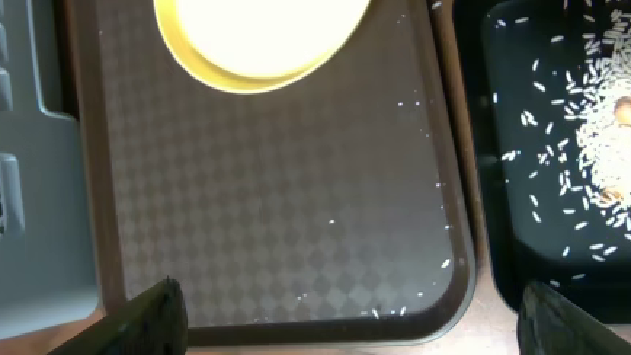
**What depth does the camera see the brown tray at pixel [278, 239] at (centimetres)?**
33.3 centimetres

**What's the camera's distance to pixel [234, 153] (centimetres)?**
34.9 centimetres

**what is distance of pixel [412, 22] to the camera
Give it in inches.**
11.3 inches

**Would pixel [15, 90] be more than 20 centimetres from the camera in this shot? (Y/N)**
Y

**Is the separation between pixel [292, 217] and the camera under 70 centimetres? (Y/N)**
Y

